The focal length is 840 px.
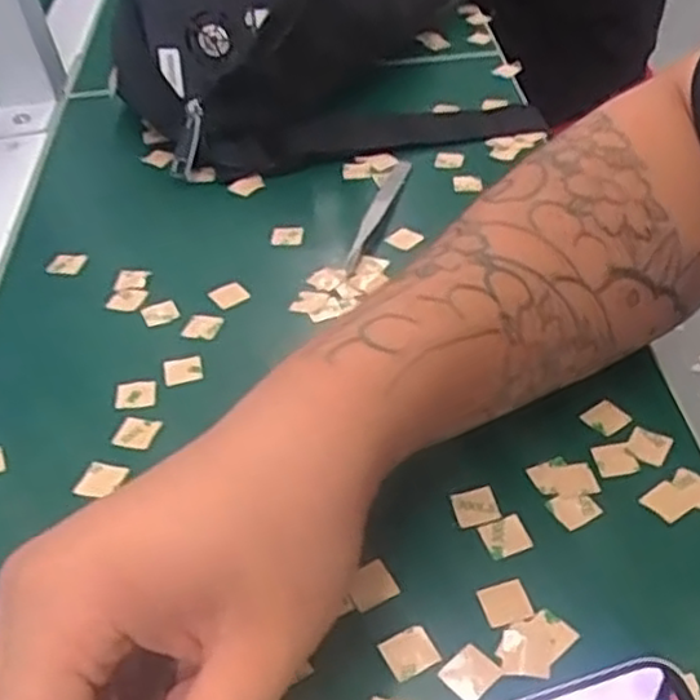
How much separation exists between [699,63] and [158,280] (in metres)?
0.272

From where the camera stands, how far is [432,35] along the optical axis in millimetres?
633

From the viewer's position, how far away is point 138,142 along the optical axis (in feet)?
1.827

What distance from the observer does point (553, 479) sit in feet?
0.994

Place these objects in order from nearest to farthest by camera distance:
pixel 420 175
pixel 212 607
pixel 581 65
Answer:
pixel 212 607 < pixel 420 175 < pixel 581 65

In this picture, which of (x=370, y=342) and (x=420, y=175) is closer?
(x=370, y=342)

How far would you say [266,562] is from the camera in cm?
20.7

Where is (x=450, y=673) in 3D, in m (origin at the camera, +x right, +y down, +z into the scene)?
(0.031, 0.100, 0.250)

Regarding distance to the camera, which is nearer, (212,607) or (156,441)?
(212,607)

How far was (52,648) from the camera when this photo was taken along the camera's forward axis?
0.185 meters

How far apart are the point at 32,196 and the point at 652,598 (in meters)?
0.402

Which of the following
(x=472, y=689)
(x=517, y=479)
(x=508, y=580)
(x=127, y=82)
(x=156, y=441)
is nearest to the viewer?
(x=472, y=689)

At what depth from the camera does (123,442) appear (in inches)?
13.72

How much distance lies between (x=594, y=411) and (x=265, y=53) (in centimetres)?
28.5

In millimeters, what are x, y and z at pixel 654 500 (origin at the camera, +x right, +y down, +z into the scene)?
(111, 55, 292)

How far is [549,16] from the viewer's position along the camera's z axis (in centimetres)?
108.5

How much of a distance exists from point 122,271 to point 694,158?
0.276 metres

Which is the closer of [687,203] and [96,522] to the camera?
[96,522]

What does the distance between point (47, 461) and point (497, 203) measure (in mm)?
202

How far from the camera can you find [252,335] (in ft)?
1.292

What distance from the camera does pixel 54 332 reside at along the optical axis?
1.349 ft

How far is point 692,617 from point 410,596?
0.305ft

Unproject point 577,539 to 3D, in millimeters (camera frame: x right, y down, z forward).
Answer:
(80, 67, 283)
